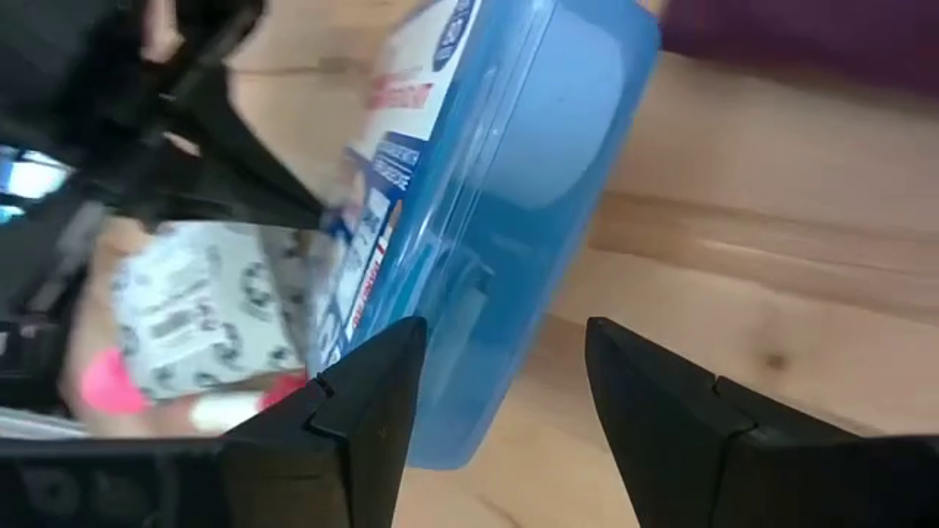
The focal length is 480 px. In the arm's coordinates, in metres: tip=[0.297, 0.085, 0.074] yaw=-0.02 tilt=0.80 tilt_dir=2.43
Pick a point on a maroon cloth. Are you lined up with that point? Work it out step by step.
Maroon cloth: pixel (866, 41)
Spot straight below the gripper: (626, 338)
Gap right in the image ≈ 0.069 m
Gap up in the image ≈ 0.079 m
Image right, in the arm's axes = (cos(yaw), sin(yaw)) = (cos(-0.02), sin(-0.02)) = (1.000, -0.020)
Image up, in the arm's axes = (-sin(yaw), cos(yaw)) = (0.020, 1.000)
Move = gap right * image right + gap up * image up = 0.069 * (1.000, -0.020) + 0.079 * (0.020, 1.000) = (0.071, 0.078) m
Goal = tip + move = (0.297, 0.085) + (0.071, 0.078) = (0.368, 0.163) m
Distance to move = sqrt(0.071^2 + 0.078^2) = 0.105 m
Lined up (within 0.02 m)? 0.105 >= 0.02, so no
